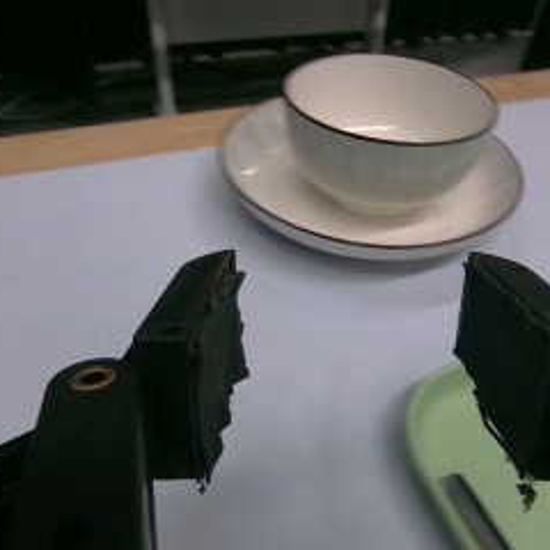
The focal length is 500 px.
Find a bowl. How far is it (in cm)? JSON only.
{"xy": [390, 120], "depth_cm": 31.7}
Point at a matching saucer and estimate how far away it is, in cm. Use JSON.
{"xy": [260, 170], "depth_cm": 31.8}
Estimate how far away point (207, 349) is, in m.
0.079
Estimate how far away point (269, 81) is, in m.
2.008
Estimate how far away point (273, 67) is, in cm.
211.3
